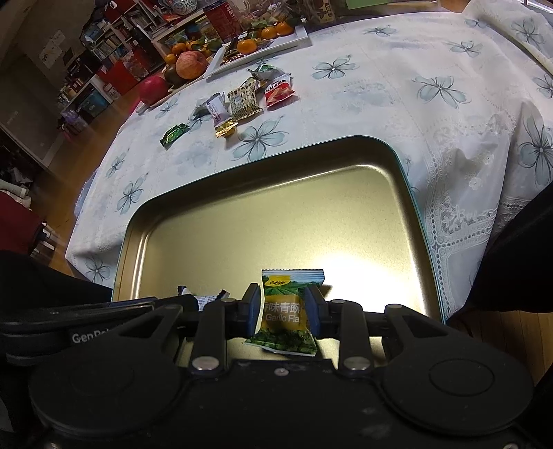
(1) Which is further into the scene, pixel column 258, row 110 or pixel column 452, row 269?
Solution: pixel column 258, row 110
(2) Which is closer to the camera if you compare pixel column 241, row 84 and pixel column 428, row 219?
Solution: pixel column 428, row 219
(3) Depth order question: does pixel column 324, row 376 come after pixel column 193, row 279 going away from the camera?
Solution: nope
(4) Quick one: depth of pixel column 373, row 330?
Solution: 8.6 centimetres
